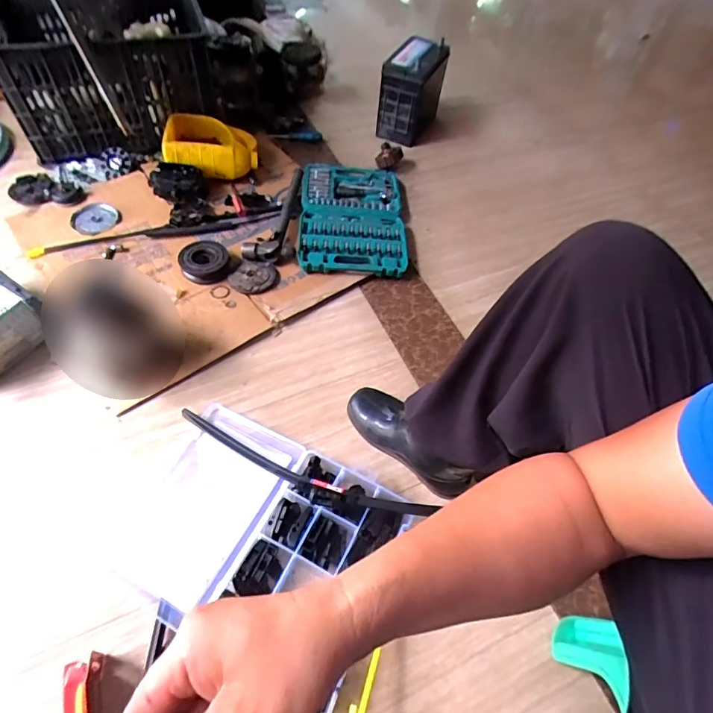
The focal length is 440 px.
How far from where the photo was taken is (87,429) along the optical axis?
2.558 feet

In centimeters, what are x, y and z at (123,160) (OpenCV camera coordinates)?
(-58.8, -49.4, 112.1)

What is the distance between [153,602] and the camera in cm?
62.6

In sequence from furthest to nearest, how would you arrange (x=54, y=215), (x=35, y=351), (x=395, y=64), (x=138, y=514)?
(x=395, y=64), (x=54, y=215), (x=35, y=351), (x=138, y=514)

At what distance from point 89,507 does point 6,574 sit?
133 millimetres

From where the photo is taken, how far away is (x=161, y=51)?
3.347 feet

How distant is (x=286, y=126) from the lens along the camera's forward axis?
1.300m

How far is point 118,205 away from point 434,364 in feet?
2.707

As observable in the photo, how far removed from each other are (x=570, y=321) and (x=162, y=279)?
0.853 m

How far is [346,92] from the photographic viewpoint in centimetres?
158.6

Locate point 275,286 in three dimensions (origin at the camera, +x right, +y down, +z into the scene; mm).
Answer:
(-177, -152, 971)

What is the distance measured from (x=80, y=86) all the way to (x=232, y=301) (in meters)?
0.640

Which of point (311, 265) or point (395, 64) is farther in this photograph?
point (395, 64)

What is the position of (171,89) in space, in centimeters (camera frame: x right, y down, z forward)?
(-45.5, -65.9, 109.4)

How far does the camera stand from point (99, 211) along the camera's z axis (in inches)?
40.62

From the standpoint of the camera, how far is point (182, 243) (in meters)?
1.013

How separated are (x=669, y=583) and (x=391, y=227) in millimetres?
892

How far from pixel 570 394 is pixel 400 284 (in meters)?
0.638

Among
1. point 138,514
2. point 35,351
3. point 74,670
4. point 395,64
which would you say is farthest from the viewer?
point 395,64

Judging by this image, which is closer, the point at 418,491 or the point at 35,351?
the point at 418,491

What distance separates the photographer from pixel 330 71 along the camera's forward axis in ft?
5.052

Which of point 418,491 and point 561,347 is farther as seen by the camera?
point 418,491

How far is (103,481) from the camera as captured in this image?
74.0cm
